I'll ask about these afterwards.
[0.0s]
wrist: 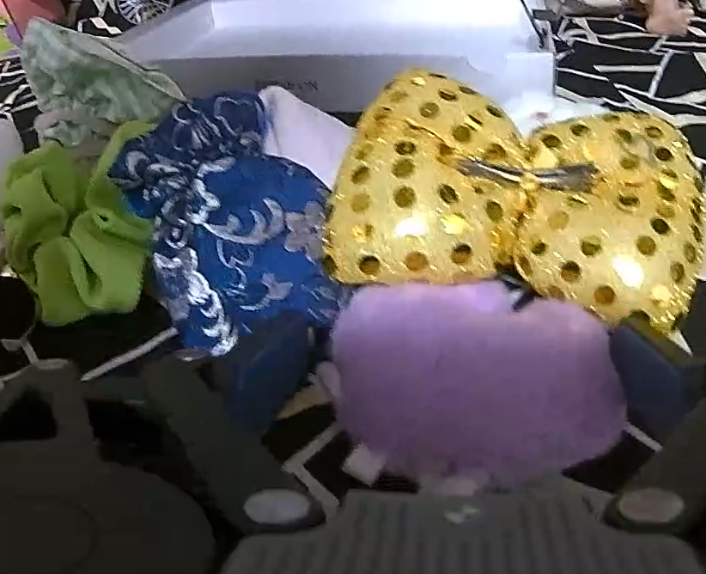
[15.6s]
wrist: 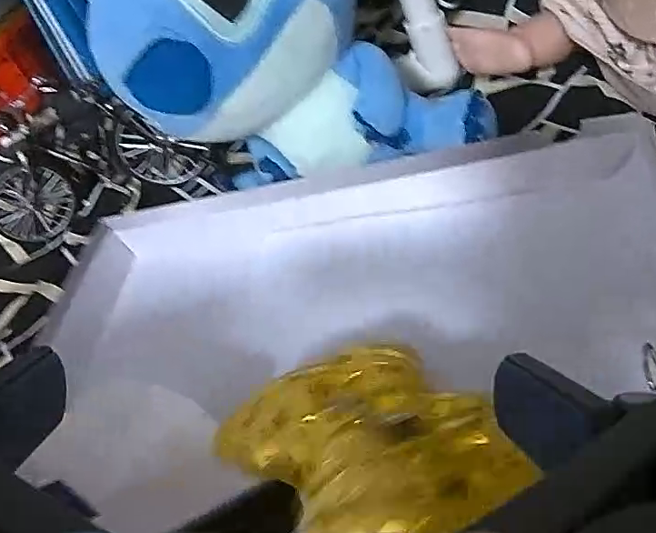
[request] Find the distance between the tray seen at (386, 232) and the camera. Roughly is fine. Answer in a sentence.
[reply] That's 32 centimetres.
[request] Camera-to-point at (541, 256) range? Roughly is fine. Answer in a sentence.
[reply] I'd estimate 28 centimetres.
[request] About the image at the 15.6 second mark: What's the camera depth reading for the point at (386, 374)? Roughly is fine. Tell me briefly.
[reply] About 22 centimetres.
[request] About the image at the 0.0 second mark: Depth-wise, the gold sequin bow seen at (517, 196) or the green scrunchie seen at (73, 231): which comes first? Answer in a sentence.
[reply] The gold sequin bow is nearer.
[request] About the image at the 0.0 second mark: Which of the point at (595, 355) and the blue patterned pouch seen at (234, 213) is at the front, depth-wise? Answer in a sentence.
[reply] The point at (595, 355) is in front.
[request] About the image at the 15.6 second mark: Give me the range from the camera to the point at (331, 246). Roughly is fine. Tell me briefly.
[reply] 33 centimetres or so.
